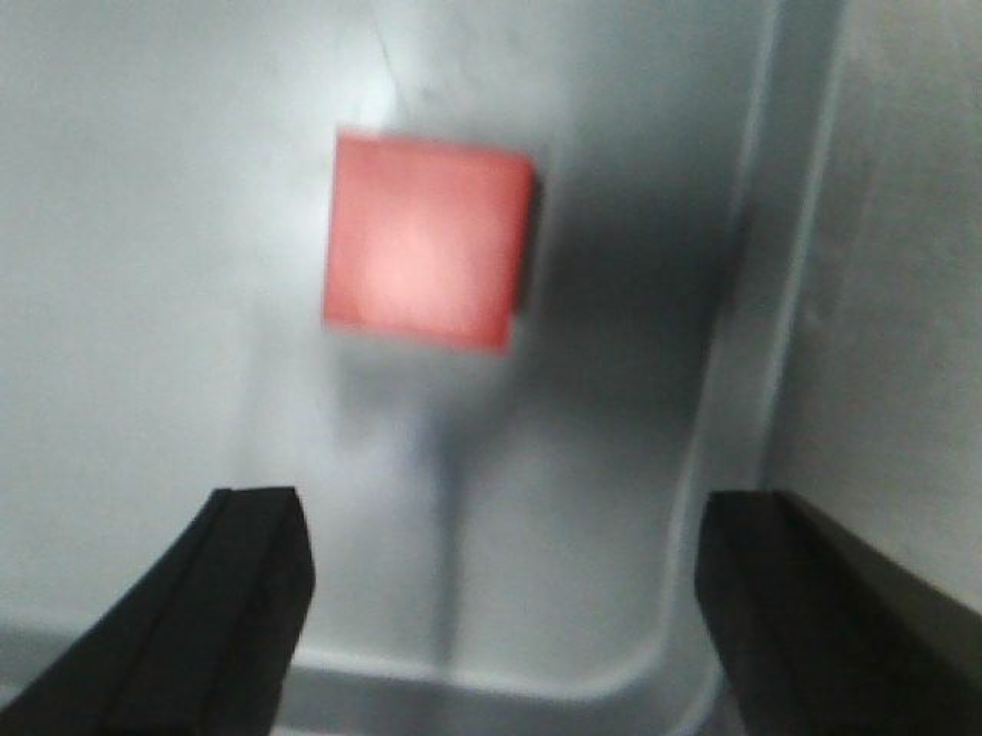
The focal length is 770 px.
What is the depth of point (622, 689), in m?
0.19
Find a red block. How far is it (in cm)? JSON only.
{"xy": [431, 215], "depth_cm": 13.8}
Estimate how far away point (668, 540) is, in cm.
18.5
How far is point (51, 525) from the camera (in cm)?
19.2
